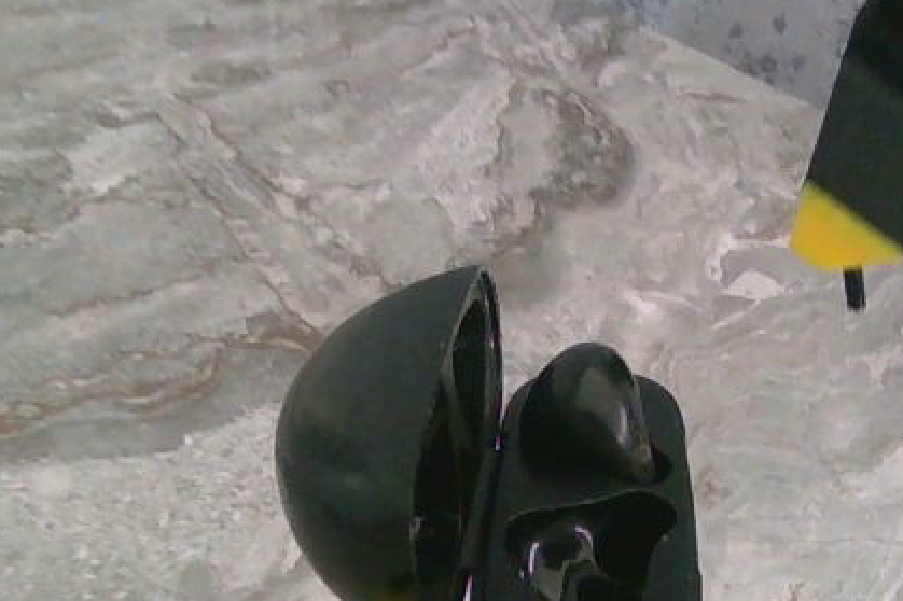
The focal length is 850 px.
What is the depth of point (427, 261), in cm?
36.2
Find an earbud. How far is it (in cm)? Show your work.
Location: (582, 412)
Opposite edges: (589, 343), (589, 472)
Apparent size = 472 - 343 = 129 px
True size: about 1.4 cm
Depth = focal length * true size / apparent size = 850 * 1.4 / 129 = 9.2 cm
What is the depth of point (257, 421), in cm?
28.5
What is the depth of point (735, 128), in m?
0.525
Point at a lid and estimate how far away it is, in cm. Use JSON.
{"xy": [391, 412], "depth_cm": 6.8}
